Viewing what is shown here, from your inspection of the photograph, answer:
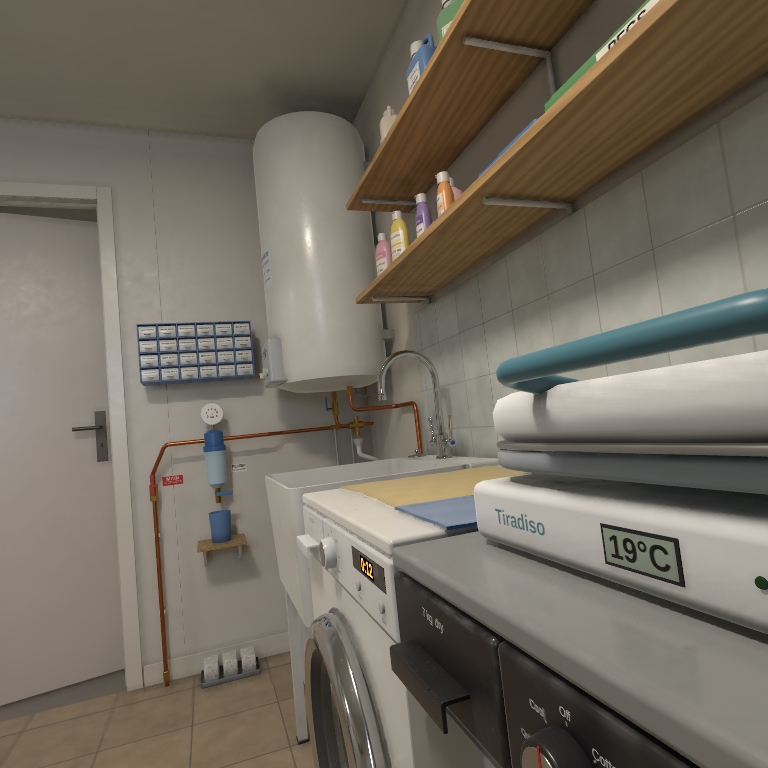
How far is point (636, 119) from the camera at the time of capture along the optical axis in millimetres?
809

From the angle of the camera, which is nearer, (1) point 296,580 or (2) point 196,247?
(1) point 296,580

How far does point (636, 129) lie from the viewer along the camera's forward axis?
2.753 feet

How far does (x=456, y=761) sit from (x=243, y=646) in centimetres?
212.3

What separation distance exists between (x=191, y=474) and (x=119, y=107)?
1.639 m

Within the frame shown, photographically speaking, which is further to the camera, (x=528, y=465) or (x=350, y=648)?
(x=350, y=648)

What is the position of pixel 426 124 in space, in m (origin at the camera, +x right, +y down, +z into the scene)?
(0.115, -0.700, 1.368)

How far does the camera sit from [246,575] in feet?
7.599

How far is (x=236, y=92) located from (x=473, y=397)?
171.0cm

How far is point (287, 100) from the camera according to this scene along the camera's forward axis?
228.1 centimetres

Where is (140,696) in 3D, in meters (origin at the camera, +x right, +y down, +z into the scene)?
(-0.985, 1.264, 2.053)

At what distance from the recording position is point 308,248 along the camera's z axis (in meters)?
2.010

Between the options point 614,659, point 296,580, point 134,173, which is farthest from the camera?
point 134,173

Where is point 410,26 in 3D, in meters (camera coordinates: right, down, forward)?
(0.095, -1.276, 1.810)

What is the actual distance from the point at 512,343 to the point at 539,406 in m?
0.942

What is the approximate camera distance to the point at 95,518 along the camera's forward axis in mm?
2323

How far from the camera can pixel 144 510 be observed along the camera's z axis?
221.0 centimetres

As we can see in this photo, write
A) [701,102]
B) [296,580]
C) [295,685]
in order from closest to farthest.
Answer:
1. [701,102]
2. [296,580]
3. [295,685]

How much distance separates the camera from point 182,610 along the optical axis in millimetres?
2216

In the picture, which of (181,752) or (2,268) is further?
(2,268)

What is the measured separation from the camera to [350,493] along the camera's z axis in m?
1.079

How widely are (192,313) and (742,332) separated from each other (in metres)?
2.401

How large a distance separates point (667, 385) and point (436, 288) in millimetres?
1443
